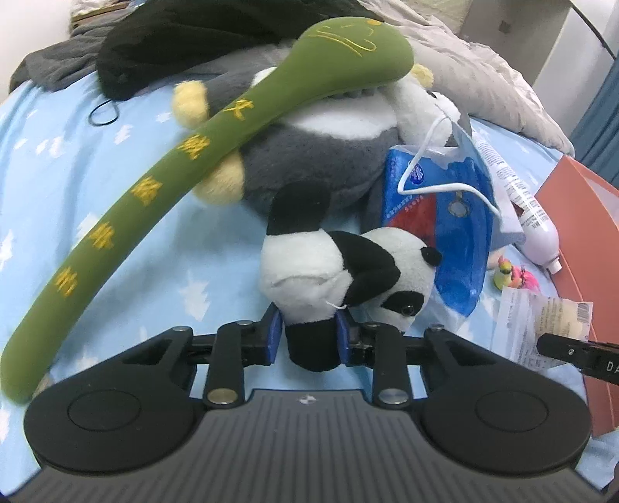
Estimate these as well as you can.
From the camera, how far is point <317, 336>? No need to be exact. 135 mm.
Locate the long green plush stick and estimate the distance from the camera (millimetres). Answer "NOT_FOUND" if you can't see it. <186, 166>, 151 mm
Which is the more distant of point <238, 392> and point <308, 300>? Point <308, 300>.
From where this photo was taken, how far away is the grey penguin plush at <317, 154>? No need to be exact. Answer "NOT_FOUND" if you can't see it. 190 mm.
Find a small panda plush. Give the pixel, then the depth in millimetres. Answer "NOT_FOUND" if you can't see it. <340, 267>, 138 mm
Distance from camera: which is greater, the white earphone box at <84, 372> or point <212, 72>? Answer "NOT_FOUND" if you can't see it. NOT_FOUND
